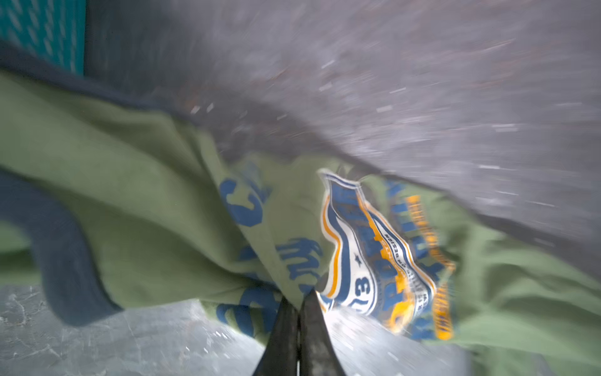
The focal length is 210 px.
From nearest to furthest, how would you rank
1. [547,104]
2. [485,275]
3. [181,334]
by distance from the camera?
[181,334] < [485,275] < [547,104]

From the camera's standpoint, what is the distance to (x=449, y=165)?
25.7 cm

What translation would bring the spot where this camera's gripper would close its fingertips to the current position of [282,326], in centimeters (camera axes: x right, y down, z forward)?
(-0.6, -0.5, -2.5)

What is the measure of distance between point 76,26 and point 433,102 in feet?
1.230

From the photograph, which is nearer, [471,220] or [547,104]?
[471,220]

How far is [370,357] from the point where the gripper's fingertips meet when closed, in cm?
20.7

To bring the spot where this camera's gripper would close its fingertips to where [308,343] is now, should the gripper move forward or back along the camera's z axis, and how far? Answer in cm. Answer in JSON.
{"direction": "back", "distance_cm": 3.0}

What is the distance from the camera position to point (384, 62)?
249mm

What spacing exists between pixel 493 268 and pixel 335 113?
244mm

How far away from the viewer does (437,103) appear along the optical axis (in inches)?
10.15

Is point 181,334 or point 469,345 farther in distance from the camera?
point 469,345

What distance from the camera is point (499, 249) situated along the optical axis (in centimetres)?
24.6

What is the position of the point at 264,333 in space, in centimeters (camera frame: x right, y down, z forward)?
(-2.4, 9.8, 14.6)

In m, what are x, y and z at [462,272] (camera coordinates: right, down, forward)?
(0.180, 0.092, 0.232)

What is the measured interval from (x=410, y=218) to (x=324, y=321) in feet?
0.653

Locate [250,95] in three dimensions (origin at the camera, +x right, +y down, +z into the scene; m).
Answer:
(-0.052, -0.087, 0.224)

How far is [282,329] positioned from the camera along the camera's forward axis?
0.228ft

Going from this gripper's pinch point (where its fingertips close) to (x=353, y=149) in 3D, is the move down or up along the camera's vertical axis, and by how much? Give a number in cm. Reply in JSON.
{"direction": "up", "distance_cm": 8.6}

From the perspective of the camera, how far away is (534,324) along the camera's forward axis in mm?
216

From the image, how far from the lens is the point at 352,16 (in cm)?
24.5

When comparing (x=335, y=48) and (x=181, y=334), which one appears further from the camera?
(x=335, y=48)

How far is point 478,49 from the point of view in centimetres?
27.0

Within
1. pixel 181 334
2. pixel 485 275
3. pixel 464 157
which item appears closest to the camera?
pixel 181 334

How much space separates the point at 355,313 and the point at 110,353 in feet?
0.798

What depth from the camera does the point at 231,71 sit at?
0.729 feet

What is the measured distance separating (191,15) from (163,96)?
84 mm

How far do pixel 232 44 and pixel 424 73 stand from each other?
0.745 ft
